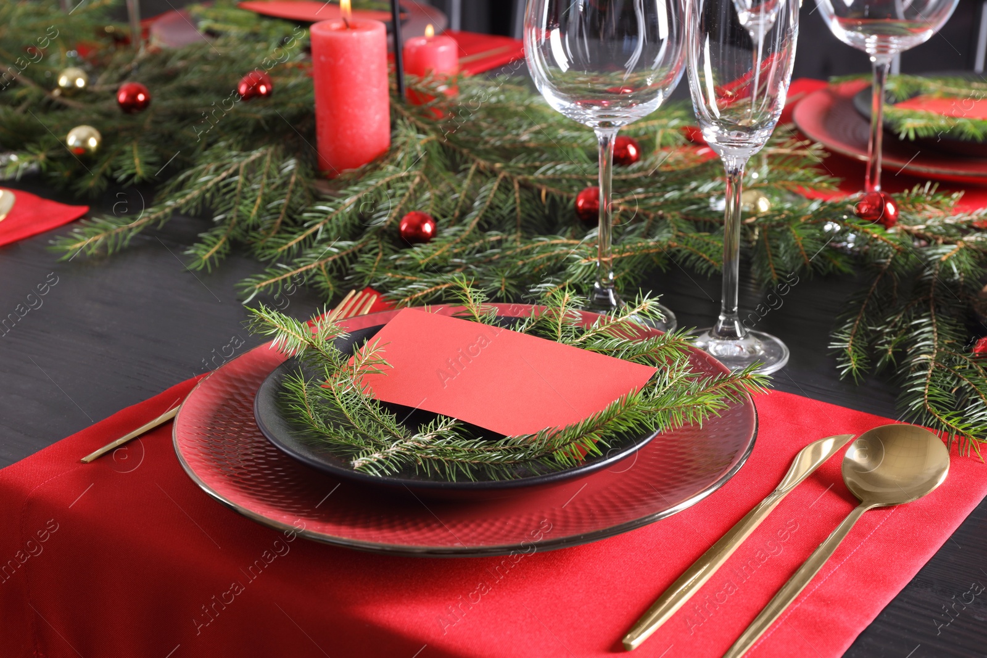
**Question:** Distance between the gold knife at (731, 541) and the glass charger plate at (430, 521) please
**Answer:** roughly 0.151 m

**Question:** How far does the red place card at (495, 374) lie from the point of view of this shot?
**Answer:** roughly 0.718 m

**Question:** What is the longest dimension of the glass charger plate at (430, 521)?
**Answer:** roughly 0.261 m

